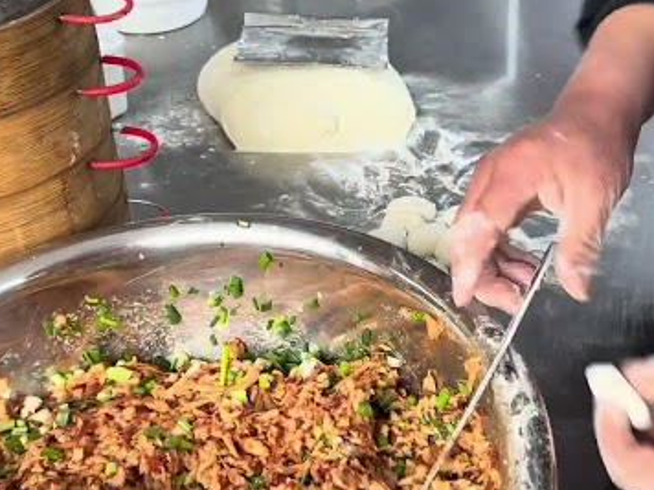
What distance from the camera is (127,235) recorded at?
43.6 inches

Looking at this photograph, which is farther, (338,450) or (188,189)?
(188,189)

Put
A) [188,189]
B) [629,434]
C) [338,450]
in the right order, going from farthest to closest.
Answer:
[188,189]
[338,450]
[629,434]

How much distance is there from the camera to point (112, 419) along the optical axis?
3.54 ft

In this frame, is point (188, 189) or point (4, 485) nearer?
point (4, 485)

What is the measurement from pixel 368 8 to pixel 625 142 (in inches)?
40.8

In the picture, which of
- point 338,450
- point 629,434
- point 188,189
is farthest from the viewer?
point 188,189

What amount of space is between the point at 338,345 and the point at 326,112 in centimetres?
57

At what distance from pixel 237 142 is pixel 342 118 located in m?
0.17

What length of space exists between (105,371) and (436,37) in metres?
1.01

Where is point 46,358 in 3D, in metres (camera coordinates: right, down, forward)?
(-0.30, 0.12, 1.13)

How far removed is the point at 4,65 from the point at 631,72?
64 centimetres

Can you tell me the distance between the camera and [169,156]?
5.23 feet

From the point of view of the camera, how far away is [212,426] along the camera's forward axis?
1.06 metres

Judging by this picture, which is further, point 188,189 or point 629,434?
point 188,189

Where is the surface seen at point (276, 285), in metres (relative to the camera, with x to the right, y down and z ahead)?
(-0.06, 0.04, 1.13)

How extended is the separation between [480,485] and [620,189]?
0.33 metres

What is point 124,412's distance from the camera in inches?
42.6

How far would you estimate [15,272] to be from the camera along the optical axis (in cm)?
106

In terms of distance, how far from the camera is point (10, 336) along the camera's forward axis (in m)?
1.09

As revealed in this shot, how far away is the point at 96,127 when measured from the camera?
111 centimetres

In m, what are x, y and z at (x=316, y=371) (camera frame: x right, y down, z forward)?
(-0.01, 0.14, 1.10)

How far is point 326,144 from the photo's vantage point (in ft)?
5.17
